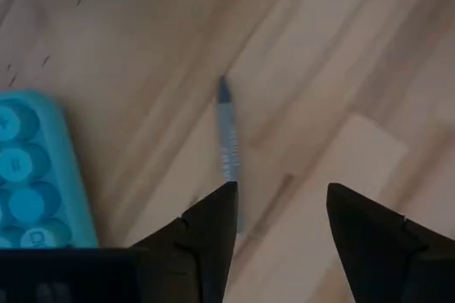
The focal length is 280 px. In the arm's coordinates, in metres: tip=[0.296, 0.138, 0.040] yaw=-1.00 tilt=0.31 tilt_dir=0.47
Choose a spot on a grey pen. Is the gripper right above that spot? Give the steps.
Grey pen: at (228, 147)
Where the gripper would land: (277, 179)
Offset right in the image: about -0.028 m
Offset up in the image: about 0.019 m
Image right, in the arm's axes = (cos(yaw), sin(yaw)) = (cos(-1.00), sin(-1.00)) = (0.540, -0.841)
Image up, in the arm's axes = (-sin(yaw), cos(yaw)) = (0.841, 0.540)
Move = offset right * image right + offset up * image up = -0.028 * (0.540, -0.841) + 0.019 * (0.841, 0.540) = (0.001, 0.034) m
New position = tip + move = (0.296, 0.138) + (0.001, 0.034) = (0.297, 0.172) m
Length of the move = sqrt(0.001^2 + 0.034^2) = 0.034 m
Lined up (within 0.02 m)? 0.034 >= 0.02, so no
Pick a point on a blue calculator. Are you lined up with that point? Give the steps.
Blue calculator: at (27, 172)
Where the gripper would land: (277, 179)
Offset right in the image: about -0.118 m
Offset up in the image: about 0.009 m
Image right, in the arm's axes = (cos(yaw), sin(yaw)) = (cos(-1.00), sin(-1.00)) = (0.540, -0.841)
Image up, in the arm's axes = (-sin(yaw), cos(yaw)) = (0.841, 0.540)
Move = offset right * image right + offset up * image up = -0.118 * (0.540, -0.841) + 0.009 * (0.841, 0.540) = (-0.056, 0.104) m
New position = tip + move = (0.296, 0.138) + (-0.056, 0.104) = (0.240, 0.242) m
Length of the move = sqrt((-0.056)^2 + 0.104^2) = 0.118 m
Lined up (within 0.02 m)? 0.118 >= 0.02, so no
